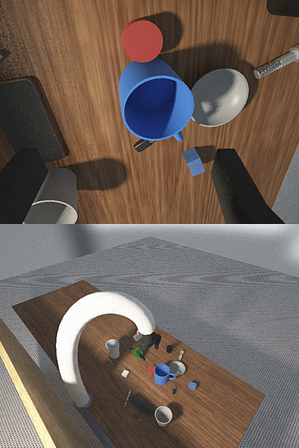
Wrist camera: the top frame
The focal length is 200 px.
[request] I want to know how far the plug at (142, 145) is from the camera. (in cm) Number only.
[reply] 34.0
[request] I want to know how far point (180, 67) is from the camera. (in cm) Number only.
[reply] 29.7
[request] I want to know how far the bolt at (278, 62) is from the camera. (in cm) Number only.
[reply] 30.1
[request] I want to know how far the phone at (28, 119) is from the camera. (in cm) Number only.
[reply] 28.7
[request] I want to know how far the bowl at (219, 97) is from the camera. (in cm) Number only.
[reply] 32.9
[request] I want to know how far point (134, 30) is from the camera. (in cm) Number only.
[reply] 23.4
